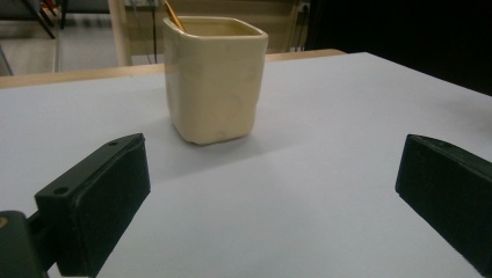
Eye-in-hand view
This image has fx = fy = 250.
Edge to edge, the cream square cup spans 4 inches.
